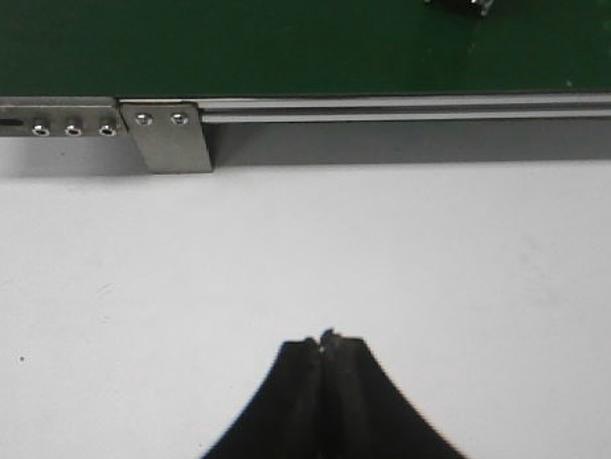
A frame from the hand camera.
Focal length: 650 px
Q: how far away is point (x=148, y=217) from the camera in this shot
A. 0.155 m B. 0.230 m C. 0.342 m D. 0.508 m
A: C
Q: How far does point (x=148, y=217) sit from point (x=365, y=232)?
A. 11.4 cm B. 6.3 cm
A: A
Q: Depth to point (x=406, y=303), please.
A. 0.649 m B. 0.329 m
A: B
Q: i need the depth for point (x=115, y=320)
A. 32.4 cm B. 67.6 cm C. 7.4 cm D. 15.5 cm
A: A
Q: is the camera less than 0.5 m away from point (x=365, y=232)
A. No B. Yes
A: B
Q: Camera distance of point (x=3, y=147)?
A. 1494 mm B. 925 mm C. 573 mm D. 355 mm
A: D
